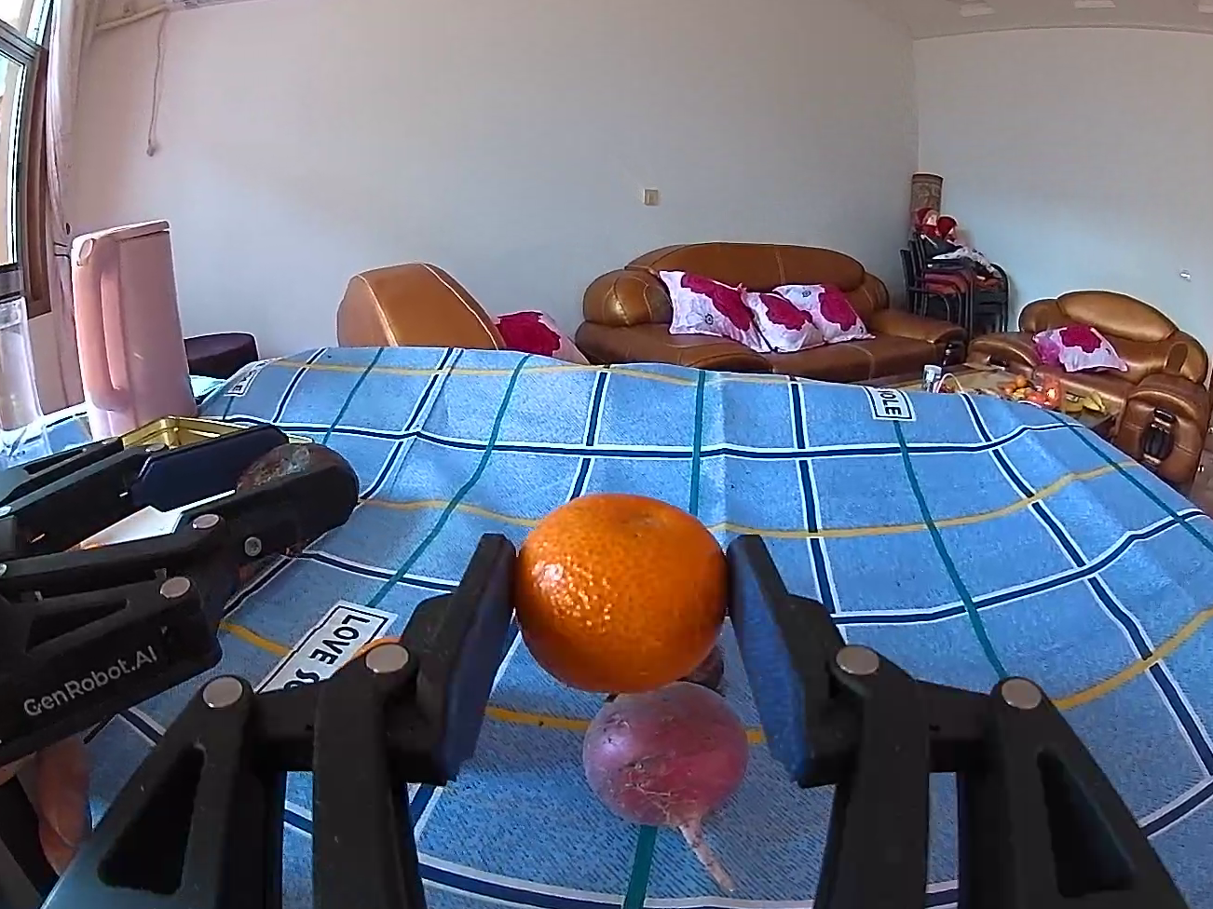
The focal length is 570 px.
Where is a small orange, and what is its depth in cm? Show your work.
Position in the image: (618, 581)
Endpoints: (515, 593), (726, 593)
Span in the image = 726 − 515 = 211 px
Physical span ≈ 4.1 cm
Depth = focal length × physical span / span in the image = 570 × 4.1 / 211 = 11.1 cm
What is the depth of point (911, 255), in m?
3.580
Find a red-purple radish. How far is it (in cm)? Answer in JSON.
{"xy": [669, 753], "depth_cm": 14.3}
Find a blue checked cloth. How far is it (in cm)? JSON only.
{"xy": [974, 539], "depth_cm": 29.1}
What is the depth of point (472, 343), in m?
1.364
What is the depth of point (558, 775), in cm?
17.4
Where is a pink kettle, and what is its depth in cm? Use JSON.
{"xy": [131, 350], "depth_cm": 41.0}
